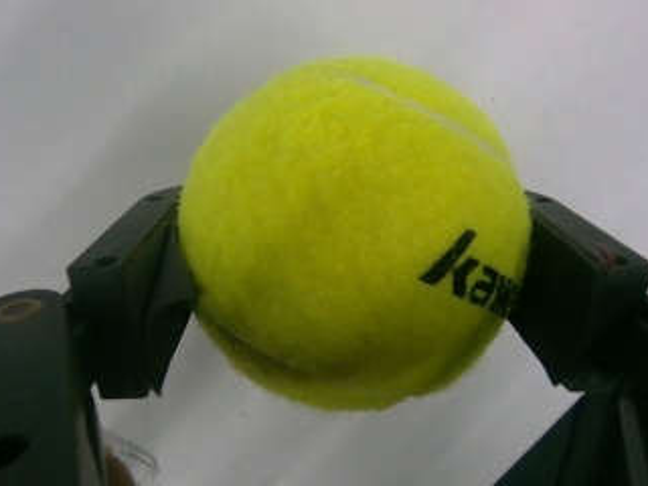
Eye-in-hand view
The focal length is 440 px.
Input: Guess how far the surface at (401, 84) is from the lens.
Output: 0.066 meters
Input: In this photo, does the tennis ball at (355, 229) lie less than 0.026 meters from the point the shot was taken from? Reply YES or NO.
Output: NO
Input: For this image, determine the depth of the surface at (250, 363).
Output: 0.069 meters
